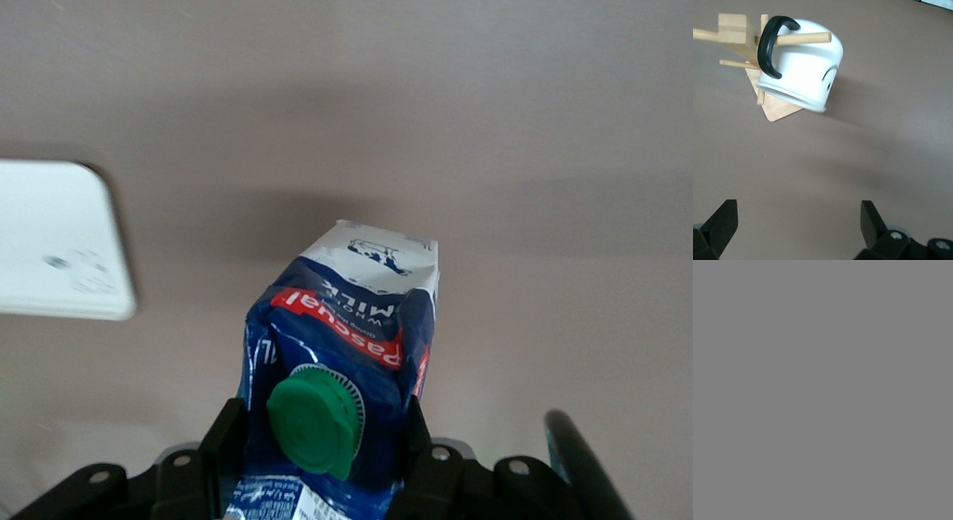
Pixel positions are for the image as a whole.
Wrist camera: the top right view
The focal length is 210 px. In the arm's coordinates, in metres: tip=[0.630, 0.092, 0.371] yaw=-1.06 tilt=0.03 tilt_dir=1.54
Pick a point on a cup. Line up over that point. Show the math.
Cup: at (802, 67)
Spot straight below the gripper: (811, 145)
Gap right in the picture ≈ -0.001 m
Gap up in the picture ≈ 0.128 m
Picture right, in the arm's axes = (cos(yaw), sin(yaw)) = (cos(-1.06), sin(-1.06)) = (0.489, -0.872)
Picture up, in the arm's axes = (-sin(yaw), cos(yaw)) = (0.872, 0.489)
Move = gap right × picture right + gap up × picture up = -0.001 × (0.489, -0.872) + 0.128 × (0.872, 0.489) = (0.111, 0.063) m
Target = tip + move = (0.630, 0.092) + (0.111, 0.063) = (0.741, 0.155) m
Distance to move = √(0.111² + 0.063²) = 0.128 m
Lined up already (within 0.02 m)? 0.128 ≥ 0.02, so no
